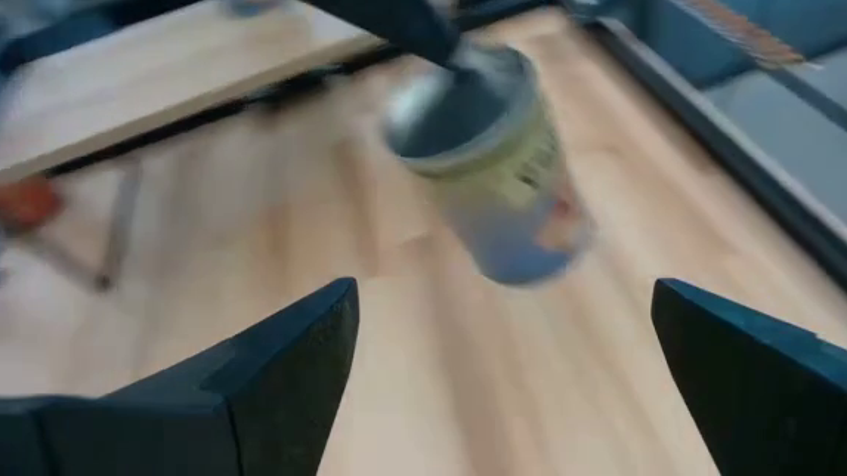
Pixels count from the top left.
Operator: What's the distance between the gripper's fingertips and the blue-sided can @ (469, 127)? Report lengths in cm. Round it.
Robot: 9
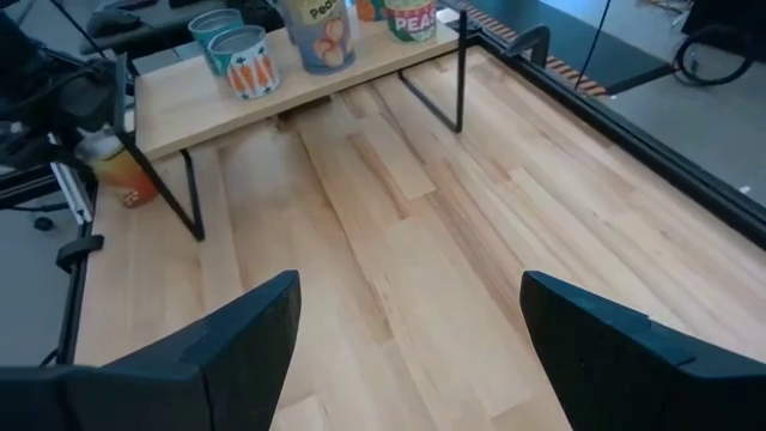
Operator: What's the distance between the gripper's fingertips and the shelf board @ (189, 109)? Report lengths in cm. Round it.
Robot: 44
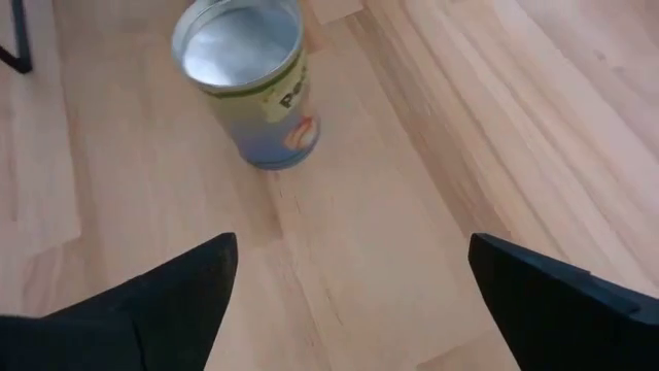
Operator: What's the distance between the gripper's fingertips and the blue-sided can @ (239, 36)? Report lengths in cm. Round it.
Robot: 13
